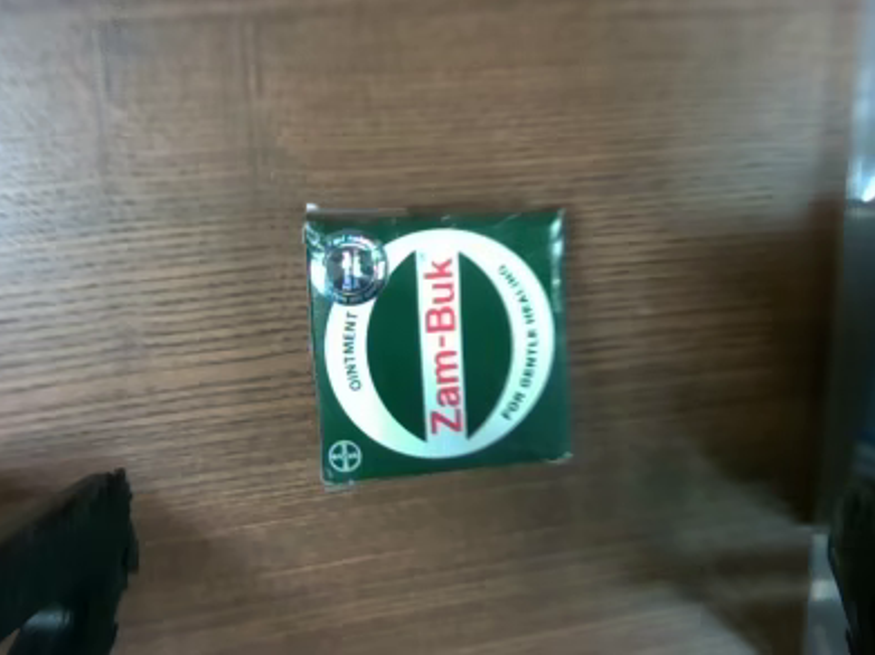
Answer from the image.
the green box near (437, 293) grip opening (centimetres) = 6.2
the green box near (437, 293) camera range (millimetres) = 177
